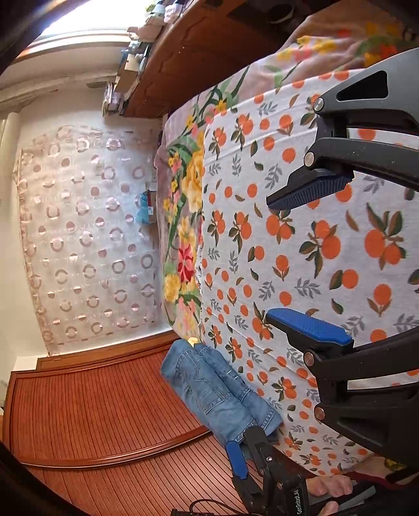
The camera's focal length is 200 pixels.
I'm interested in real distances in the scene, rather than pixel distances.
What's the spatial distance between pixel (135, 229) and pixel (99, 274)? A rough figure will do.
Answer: About 13 inches
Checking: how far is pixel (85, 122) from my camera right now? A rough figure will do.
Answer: About 28 inches
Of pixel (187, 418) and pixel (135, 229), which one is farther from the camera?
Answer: Pixel (135, 229)
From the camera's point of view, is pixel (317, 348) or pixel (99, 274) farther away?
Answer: Pixel (99, 274)
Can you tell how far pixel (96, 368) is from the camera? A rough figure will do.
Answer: About 31 inches
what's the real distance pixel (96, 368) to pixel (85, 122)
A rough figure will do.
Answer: About 52 inches
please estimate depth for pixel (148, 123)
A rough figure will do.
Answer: About 37 inches
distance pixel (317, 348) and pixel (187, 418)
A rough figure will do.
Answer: About 32 inches
